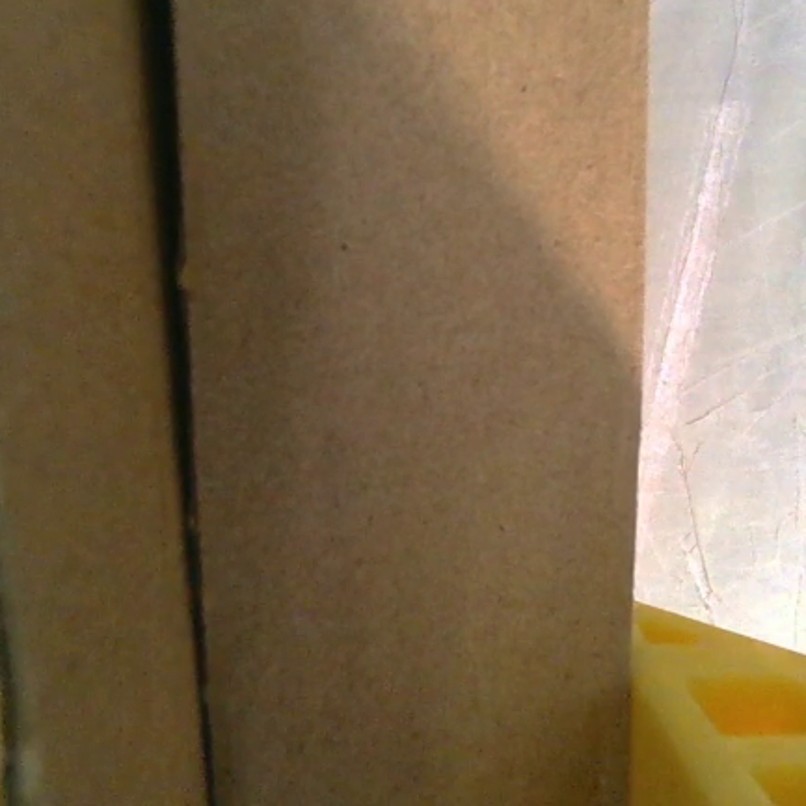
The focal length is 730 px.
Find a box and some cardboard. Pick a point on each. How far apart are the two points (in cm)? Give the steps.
Box: at (285, 196), depth ≈ 6.0 cm
Cardboard: at (414, 88), depth ≈ 6.0 cm
Gap across the image ≈ 1.4 cm
Depth gap = 6.0 - 6.0 = 0.0 cm
Total distance = √(gap across the image² + depth gap²) = √(1.4² + 0.0²) = 1.4 cm
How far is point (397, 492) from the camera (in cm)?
6.5
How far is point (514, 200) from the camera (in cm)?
6.3
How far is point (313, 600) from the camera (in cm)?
6.5
